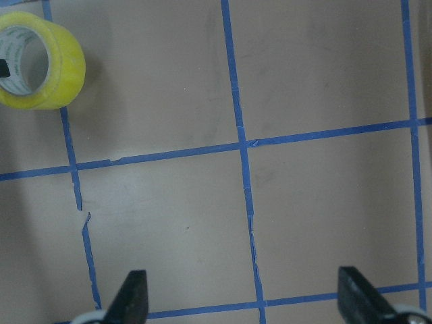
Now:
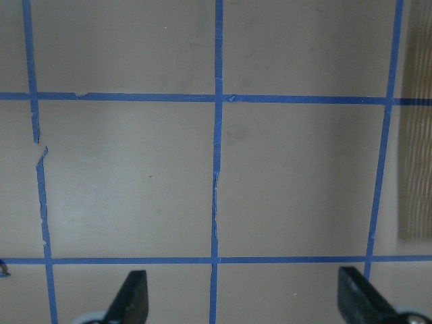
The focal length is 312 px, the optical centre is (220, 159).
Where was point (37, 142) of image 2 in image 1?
[80, 209]
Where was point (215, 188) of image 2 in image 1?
[251, 232]
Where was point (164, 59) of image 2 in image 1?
[187, 117]
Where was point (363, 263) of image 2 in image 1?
[417, 290]
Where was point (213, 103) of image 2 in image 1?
[238, 150]
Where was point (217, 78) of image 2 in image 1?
[238, 127]
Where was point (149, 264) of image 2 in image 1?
[197, 314]
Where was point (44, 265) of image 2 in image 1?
out of view
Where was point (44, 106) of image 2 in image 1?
[83, 176]
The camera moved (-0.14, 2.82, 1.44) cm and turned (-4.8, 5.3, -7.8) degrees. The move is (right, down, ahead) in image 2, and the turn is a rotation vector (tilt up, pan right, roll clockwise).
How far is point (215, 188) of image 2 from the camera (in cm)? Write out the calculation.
In image 1: (251, 232)
Lens distortion: small
With the camera's turn undone = (251, 232) rotated by (4.8, -5.3, 7.8) degrees = (214, 206)
Disparity in y = 206 - 188 = 18 px
Pixels from centre = 206 - 159 = 47 px
Depth = (focal length * move down - pixels from centre * move ahead) / disparity = (312 * 2.82 - 47 * 1.44) / 18 = (879.84 - 67.68) / 18 = 812.16 / 18 = 45.1 cm
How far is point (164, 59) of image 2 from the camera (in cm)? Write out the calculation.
In image 1: (187, 117)
Lens distortion: small
With the camera's turn undone = (187, 117) rotated by (4.8, -5.3, 7.8) degrees = (165, 83)
Disparity in y = 83 - 59 = 24 px
Pixels from centre = 83 - 159 = -76 px
Depth = (focal length * move down - pixels from centre * move ahead) / disparity = (312 * 2.82 - (-76) * 1.44) / 24 = (879.84 - (-109.44)) / 24 = 989.28 / 24 = 41.2 cm
